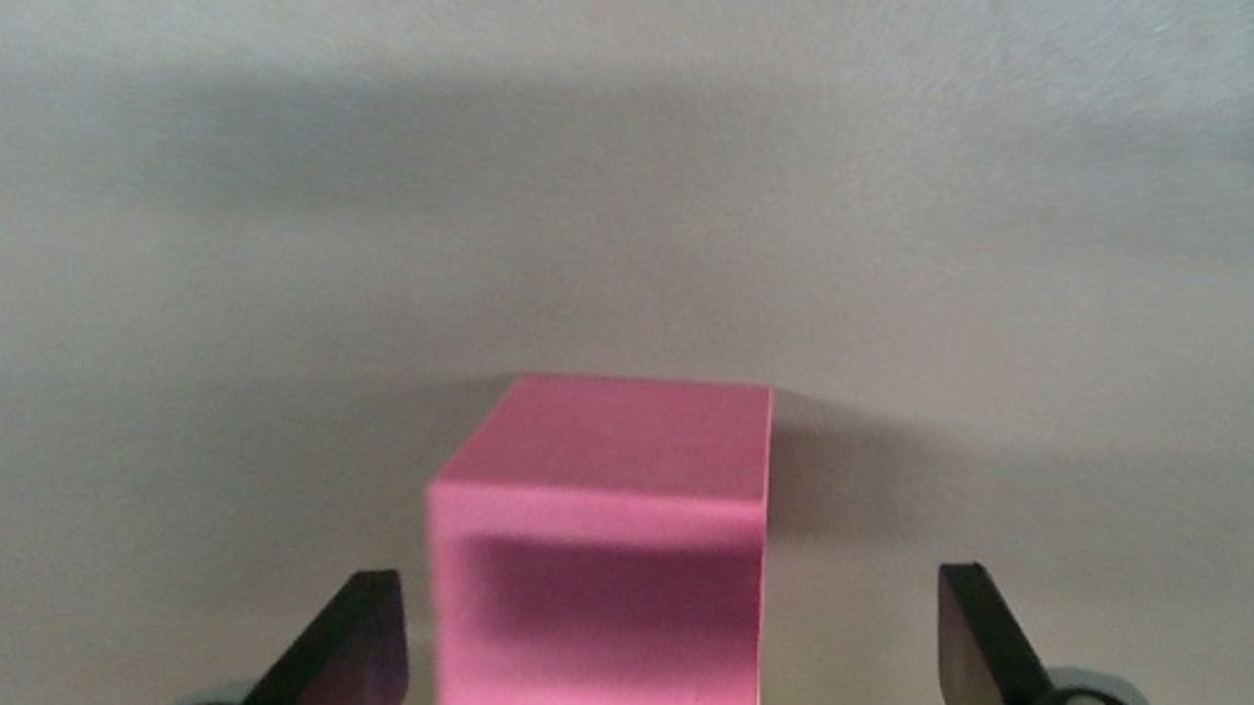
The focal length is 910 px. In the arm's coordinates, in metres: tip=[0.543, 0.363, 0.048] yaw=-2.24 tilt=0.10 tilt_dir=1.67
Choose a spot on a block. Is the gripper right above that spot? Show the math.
Block: pixel (596, 523)
Going straight down, the gripper lands at: (674, 577)
Error right in the image ≈ -0.013 m
Error up in the image ≈ 0.013 m
Image right, in the arm's axes = (cos(yaw), sin(yaw)) = (cos(-2.24), sin(-2.24)) = (-0.620, -0.784)
Image up, in the arm's axes = (-sin(yaw), cos(yaw)) = (0.784, -0.620)
Move = error right · image right + error up · image up = -0.013 · (-0.620, -0.784) + 0.013 · (0.784, -0.620) = (0.018, 0.002) m
New position = tip + move = (0.543, 0.363) + (0.018, 0.002) = (0.561, 0.365) m
Length of the move = √(0.018² + 0.002²) = 0.018 m
Lined up (within 0.02 m)? 0.018 < 0.02, so yes
